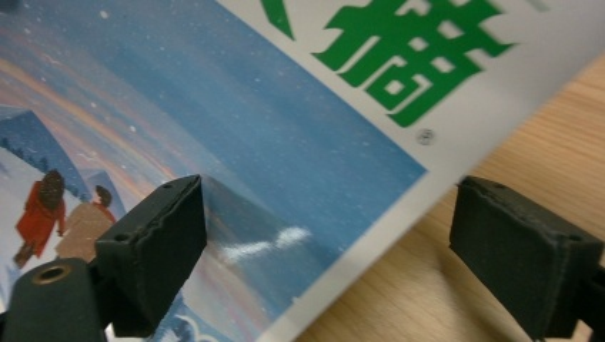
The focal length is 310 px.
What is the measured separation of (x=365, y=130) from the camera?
9.8 centimetres

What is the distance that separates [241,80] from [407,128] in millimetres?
58

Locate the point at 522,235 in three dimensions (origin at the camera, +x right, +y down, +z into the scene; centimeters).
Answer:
(4.6, 1.3, 6.4)

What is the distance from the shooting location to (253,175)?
0.112 meters

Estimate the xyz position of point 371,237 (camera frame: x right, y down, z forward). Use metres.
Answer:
(0.024, 0.022, 0.103)

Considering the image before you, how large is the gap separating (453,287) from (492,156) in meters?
0.057

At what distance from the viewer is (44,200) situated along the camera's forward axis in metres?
0.137

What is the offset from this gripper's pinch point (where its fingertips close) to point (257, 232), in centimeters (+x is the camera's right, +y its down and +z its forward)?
(-2.5, 1.4, 0.1)

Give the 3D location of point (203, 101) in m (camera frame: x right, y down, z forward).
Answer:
(-0.036, -0.026, 0.113)

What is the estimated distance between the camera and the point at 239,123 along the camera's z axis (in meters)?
0.110

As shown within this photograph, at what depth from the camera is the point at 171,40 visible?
0.369ft

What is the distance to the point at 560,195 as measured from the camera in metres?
0.112

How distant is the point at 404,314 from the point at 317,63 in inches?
3.54

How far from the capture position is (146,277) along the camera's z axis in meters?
0.067

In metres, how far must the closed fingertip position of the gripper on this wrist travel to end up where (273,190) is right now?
0.019

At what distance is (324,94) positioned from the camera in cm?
10.0

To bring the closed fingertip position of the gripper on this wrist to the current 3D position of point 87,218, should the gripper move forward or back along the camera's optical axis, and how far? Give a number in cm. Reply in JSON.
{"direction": "forward", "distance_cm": 2.0}

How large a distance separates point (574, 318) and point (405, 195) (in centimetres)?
4.8

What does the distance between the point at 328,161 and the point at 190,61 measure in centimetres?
6.2

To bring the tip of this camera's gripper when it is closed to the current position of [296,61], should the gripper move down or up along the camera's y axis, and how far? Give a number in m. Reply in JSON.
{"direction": "up", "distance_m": 0.044}

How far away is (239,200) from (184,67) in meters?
0.053

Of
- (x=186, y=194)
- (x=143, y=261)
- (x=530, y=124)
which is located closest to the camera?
(x=143, y=261)

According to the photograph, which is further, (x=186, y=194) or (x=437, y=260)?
(x=437, y=260)

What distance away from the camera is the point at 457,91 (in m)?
0.089

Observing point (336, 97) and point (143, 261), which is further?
point (336, 97)

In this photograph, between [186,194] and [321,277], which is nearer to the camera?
[186,194]

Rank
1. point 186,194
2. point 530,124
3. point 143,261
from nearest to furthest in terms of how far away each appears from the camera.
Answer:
1. point 143,261
2. point 186,194
3. point 530,124
